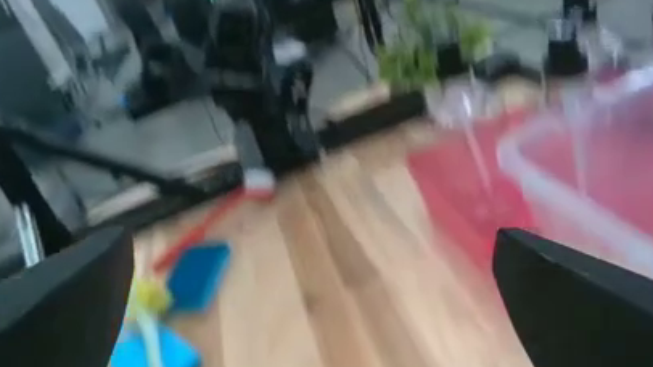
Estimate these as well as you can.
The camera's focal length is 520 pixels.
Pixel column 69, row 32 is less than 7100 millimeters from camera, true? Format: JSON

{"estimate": true}

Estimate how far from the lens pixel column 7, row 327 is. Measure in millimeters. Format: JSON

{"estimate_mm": 62}

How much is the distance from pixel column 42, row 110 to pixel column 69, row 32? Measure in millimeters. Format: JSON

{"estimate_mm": 571}

